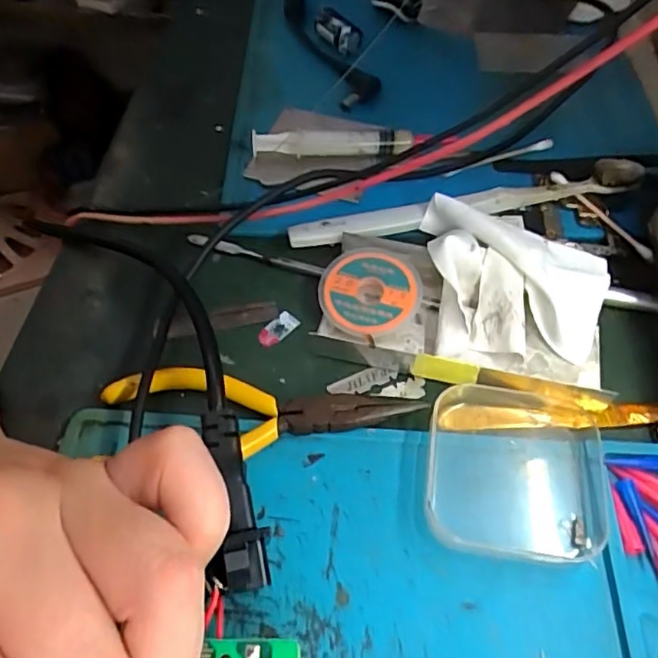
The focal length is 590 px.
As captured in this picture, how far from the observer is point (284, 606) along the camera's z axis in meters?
0.202

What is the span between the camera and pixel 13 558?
12.7cm

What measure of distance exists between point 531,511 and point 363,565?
2.61 inches

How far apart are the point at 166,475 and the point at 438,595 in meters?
0.112

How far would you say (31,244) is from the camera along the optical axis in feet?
4.090

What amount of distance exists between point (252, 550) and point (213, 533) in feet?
0.147

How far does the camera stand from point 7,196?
1.247 metres

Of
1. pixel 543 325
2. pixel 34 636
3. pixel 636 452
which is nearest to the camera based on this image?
pixel 34 636

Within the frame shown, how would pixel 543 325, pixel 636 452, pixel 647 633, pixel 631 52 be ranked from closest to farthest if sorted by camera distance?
1. pixel 647 633
2. pixel 636 452
3. pixel 543 325
4. pixel 631 52

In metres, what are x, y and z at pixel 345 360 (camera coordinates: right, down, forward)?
(0.007, 0.014, 0.261)

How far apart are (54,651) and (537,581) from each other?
0.515 feet

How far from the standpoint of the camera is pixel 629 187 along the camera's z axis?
1.001 ft

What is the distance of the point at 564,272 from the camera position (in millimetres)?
266

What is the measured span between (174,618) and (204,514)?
0.083 feet

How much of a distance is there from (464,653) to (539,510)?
0.189ft

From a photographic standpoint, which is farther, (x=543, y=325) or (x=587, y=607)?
(x=543, y=325)

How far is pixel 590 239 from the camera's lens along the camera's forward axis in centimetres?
30.1

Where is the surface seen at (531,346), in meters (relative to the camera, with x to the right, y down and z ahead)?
(0.090, 0.008, 0.262)

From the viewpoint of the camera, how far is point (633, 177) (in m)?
0.304

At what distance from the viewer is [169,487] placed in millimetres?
146

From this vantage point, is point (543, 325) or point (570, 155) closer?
point (543, 325)

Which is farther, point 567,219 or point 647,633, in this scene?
point 567,219

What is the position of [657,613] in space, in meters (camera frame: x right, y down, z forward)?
(0.111, 0.096, 0.199)
